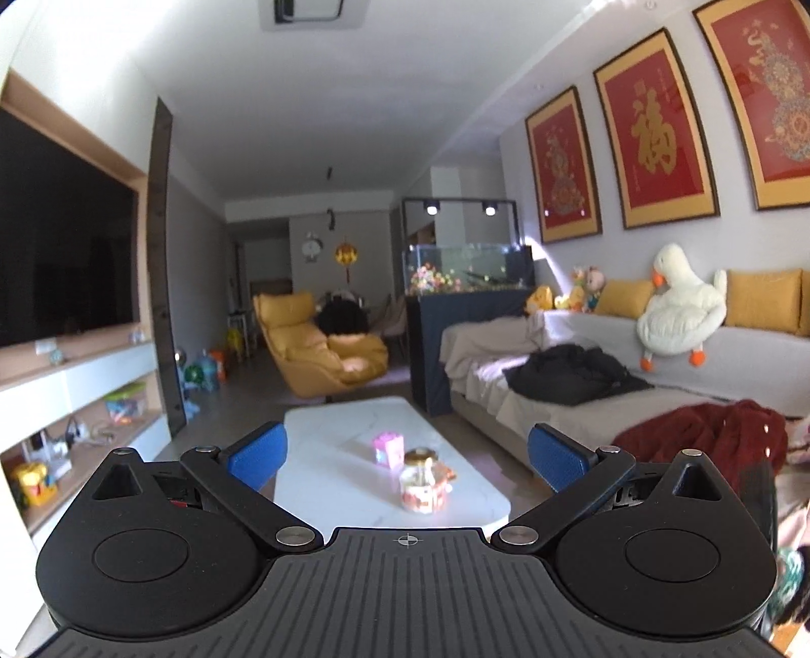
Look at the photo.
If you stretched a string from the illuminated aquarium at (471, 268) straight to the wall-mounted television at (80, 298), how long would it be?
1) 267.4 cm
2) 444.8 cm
1
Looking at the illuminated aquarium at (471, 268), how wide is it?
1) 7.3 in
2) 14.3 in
2
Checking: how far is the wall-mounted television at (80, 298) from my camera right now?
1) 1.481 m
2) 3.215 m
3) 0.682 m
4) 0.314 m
1
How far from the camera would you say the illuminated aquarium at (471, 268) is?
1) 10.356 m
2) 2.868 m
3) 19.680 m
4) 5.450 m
2
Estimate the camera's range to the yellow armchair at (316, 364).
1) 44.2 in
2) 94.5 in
2
